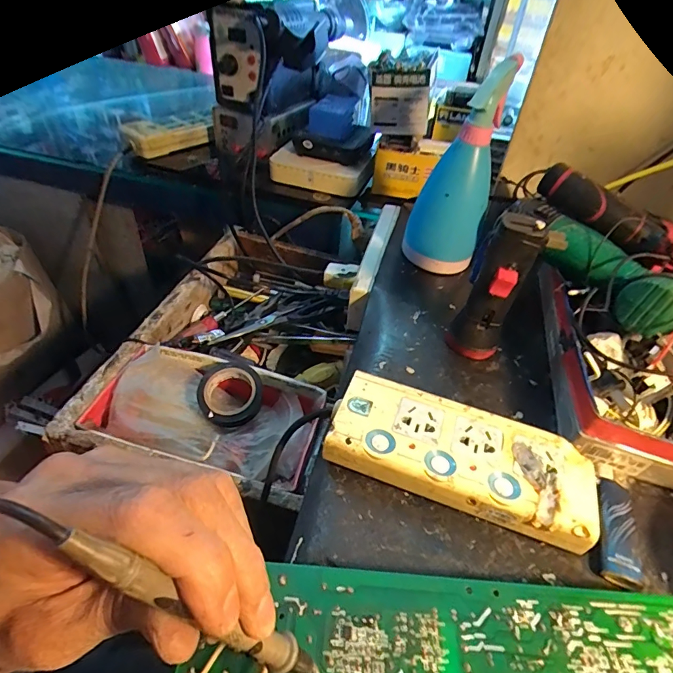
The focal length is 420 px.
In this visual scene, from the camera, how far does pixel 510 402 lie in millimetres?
355

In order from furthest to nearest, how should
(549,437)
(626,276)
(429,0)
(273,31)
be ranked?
(429,0), (273,31), (626,276), (549,437)

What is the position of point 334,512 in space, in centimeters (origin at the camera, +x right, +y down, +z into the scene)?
(-0.2, 11.6, 27.6)

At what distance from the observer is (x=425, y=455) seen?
0.278 metres

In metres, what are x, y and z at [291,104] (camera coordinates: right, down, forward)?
(-0.073, -0.372, 0.674)

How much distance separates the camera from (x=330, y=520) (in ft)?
0.893

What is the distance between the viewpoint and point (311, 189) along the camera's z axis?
617mm

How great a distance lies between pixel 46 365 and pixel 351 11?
7.218 feet

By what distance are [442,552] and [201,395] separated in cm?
27.3

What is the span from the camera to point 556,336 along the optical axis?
15.15 inches

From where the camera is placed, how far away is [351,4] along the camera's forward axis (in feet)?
6.936

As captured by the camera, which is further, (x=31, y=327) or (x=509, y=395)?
(x=31, y=327)

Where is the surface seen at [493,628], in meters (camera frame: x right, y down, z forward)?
(0.077, 0.143, 0.206)

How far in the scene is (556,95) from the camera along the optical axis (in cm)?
45.2

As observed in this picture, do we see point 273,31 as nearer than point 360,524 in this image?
No

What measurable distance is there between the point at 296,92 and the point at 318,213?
0.231 m

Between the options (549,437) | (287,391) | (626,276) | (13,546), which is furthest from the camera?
(287,391)

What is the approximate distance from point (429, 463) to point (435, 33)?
2608mm

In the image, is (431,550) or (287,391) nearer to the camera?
(431,550)

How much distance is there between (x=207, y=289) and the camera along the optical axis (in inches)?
22.51

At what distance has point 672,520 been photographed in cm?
28.8

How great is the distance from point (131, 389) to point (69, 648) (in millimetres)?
298

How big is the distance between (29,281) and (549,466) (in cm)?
84.3
